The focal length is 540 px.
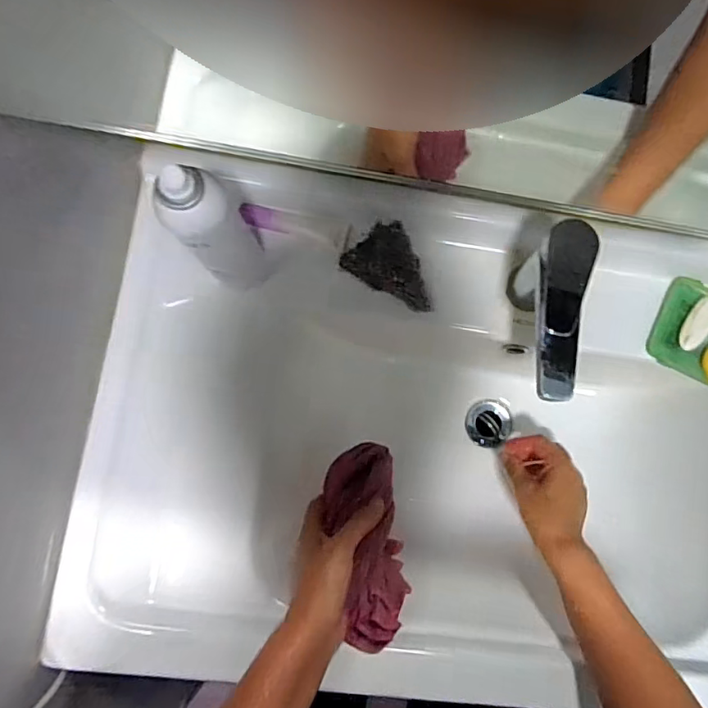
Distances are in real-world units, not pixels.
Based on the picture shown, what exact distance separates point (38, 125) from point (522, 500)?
0.539 meters

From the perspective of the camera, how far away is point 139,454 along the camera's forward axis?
21.61 inches

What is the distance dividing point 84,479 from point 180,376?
12.1 cm

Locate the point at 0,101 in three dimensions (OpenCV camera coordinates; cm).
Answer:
(-24.5, -17.9, 44.8)

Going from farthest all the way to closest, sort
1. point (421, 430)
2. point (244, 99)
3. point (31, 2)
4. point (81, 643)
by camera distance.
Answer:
point (421, 430) → point (244, 99) → point (81, 643) → point (31, 2)

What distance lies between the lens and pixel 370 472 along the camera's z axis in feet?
1.700

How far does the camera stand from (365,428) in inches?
25.22

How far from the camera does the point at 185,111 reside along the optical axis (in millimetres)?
587

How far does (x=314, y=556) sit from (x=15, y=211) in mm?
367

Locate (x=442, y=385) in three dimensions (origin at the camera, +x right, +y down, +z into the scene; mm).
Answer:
(113, 40, 641)

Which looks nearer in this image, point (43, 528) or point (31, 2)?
point (31, 2)

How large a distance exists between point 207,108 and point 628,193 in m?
0.437

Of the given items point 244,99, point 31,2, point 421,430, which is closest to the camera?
point 31,2

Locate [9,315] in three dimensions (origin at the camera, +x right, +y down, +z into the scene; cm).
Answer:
(-27.6, -2.9, 50.8)

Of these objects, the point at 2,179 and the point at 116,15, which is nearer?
the point at 2,179

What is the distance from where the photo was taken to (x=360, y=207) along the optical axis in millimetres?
575

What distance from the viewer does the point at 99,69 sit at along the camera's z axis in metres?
0.527

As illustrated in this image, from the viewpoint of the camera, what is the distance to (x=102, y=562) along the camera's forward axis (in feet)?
1.741

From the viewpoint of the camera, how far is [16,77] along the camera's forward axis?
0.453 m

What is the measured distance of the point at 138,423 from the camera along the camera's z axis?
54.9cm

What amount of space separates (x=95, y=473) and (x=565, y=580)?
439 mm

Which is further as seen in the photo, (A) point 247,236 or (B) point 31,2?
(A) point 247,236

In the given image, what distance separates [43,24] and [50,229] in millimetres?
156
